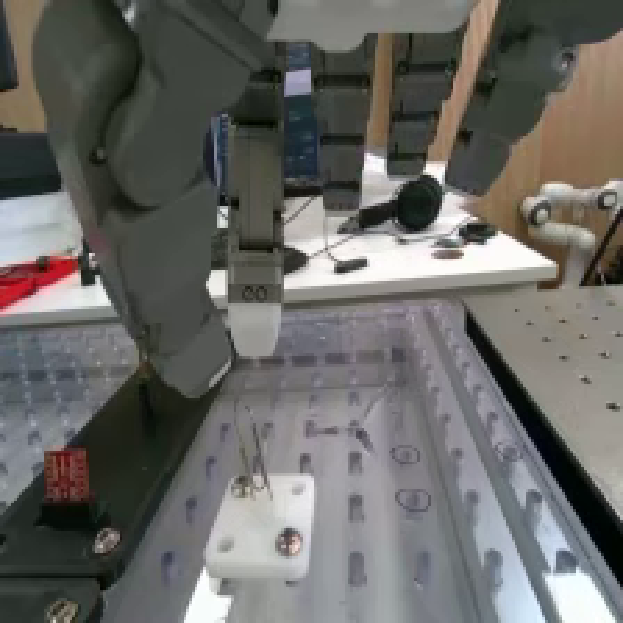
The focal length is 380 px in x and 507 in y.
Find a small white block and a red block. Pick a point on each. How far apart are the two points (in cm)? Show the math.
Small white block: at (260, 535), depth ≈ 14.9 cm
Red block: at (68, 474), depth ≈ 16.5 cm
Difference across the image ≈ 8.7 cm
Depth difference = 16.5 - 14.9 = 1.6 cm
Total distance = √(difference across the image² + depth difference²) = √(8.7² + 1.6²) = 8.8 cm
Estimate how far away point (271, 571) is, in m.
0.139
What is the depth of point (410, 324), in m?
0.319
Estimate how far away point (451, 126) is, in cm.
226.9
